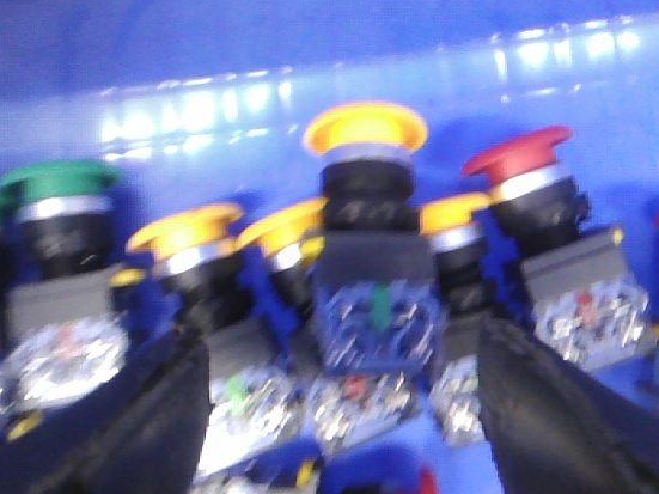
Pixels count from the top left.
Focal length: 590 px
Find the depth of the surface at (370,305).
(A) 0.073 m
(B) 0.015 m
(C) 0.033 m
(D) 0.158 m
(D) 0.158 m
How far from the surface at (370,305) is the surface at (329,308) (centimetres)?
1.1 cm.
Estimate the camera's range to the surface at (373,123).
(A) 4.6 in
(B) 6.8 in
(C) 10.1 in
(B) 6.8 in
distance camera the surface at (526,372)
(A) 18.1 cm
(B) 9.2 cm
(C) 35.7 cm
(B) 9.2 cm
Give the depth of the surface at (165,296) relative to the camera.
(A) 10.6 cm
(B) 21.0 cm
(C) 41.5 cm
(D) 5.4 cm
(B) 21.0 cm
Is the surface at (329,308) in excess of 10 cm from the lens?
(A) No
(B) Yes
(B) Yes
